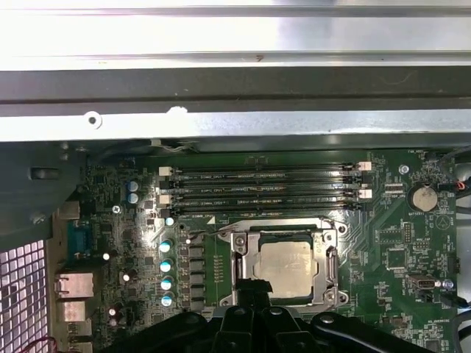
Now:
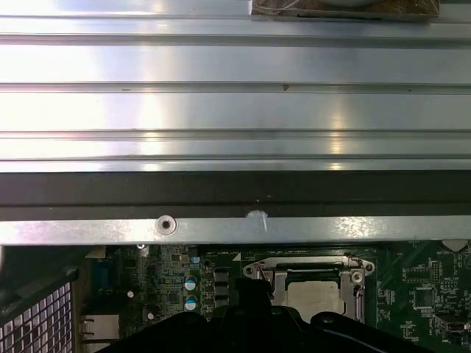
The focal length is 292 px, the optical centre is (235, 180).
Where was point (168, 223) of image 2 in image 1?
[94, 118]
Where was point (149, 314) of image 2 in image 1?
[125, 276]
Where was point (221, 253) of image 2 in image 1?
[196, 216]
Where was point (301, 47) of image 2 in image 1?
[273, 17]
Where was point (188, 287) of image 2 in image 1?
[162, 249]
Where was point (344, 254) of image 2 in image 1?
[316, 216]
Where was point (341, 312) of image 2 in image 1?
[314, 273]
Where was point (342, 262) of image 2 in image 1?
[315, 224]
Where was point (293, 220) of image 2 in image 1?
[212, 115]
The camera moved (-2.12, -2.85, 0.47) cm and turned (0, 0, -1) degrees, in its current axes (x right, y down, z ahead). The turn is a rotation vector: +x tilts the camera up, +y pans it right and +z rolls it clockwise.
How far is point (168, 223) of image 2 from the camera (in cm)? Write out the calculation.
Same point in image 1: (94, 118)
Lens distortion: small
Without the rotation = (94, 118) rotated by (0, 0, 1) degrees = (95, 116)
Shift in y = 116 - 223 = -107 px
Pixels from centre = 116 - 180 = -64 px
Depth = (focal length * move down - pixels from centre * move ahead) / shift = (292 * (-2.85) - (-64) * 0.47) / (-107) = (-832.2 - (-30.08)) / (-107) = -802.12 / (-107) = 7.5 cm
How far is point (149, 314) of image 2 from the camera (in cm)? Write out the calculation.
Same point in image 1: (125, 276)
Lens distortion: small
Without the rotation = (125, 276) rotated by (0, 0, 1) degrees = (123, 274)
Shift in y = 274 - 314 = -40 px
Pixels from centre = 274 - 180 = 94 px
Depth = (focal length * move down - pixels from centre * move ahead) / shift = (292 * (-2.85) - 94 * 0.47) / (-40) = (-832.2 - 44.18) / (-40) = -876.38 / (-40) = 21.9 cm
